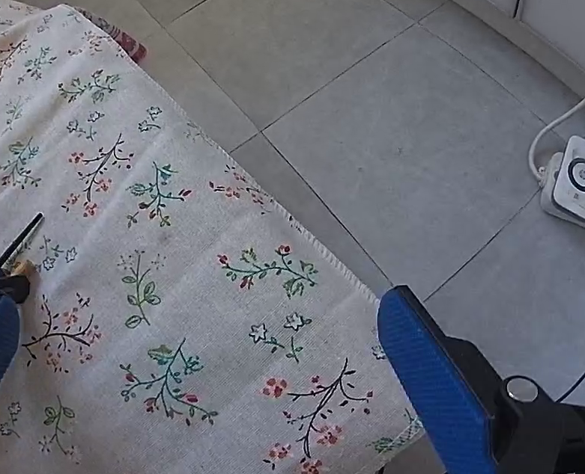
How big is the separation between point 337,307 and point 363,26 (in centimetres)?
53.4

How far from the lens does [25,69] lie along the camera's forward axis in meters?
0.337

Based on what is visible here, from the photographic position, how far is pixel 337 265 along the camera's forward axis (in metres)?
0.253

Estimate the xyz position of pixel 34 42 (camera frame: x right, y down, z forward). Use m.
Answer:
(-0.236, -0.178, 0.351)

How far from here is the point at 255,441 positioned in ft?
0.681

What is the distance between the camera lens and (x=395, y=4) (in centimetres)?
63.8

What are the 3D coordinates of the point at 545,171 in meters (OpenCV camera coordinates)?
(0.309, -0.065, 0.494)

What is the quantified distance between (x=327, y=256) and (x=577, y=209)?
34.9 centimetres

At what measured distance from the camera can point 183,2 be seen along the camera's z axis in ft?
2.350

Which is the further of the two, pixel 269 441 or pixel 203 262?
pixel 203 262

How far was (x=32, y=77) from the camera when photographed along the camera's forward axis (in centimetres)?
33.0

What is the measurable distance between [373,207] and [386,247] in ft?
0.166

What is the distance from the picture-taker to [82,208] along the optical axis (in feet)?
0.892

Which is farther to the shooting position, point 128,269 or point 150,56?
point 150,56

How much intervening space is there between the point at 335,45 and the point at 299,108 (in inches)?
4.73

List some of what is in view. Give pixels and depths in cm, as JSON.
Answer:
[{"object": "cloth-covered table", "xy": [208, 423], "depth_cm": 21.5}]

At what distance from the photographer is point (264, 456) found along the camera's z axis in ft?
0.669

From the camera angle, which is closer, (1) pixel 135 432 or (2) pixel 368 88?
(1) pixel 135 432
